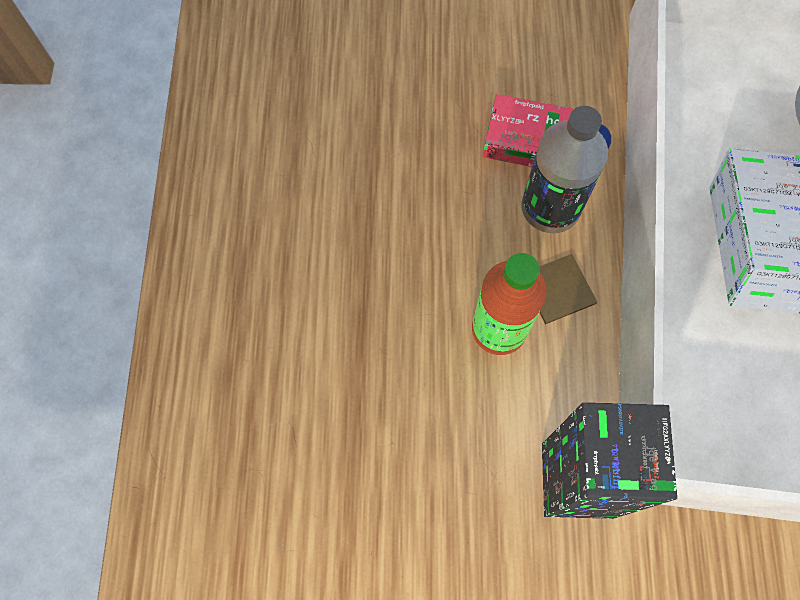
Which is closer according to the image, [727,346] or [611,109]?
[727,346]

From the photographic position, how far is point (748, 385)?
2.667 feet

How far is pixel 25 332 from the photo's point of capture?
173.5 cm

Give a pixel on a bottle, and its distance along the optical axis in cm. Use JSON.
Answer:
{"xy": [565, 171], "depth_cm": 75.7}

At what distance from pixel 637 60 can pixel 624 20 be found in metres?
0.101

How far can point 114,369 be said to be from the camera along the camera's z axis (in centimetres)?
170.5

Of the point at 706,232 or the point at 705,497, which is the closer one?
the point at 705,497

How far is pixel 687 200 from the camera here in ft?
2.911

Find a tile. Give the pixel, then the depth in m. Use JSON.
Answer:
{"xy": [564, 289], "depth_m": 0.848}

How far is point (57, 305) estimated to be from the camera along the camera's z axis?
1757 mm

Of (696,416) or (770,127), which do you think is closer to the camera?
(696,416)

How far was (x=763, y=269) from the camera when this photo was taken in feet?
2.440

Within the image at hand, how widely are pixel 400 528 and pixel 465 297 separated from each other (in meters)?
0.254

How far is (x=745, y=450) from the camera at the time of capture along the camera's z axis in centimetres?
79.0

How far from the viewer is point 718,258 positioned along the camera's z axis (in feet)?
2.830

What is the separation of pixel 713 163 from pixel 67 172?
152.5 centimetres

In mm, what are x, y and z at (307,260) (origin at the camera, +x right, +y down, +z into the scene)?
(-103, -44, 866)

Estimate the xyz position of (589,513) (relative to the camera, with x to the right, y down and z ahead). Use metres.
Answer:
(0.176, 0.199, 0.722)

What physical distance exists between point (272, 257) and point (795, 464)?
0.589 m
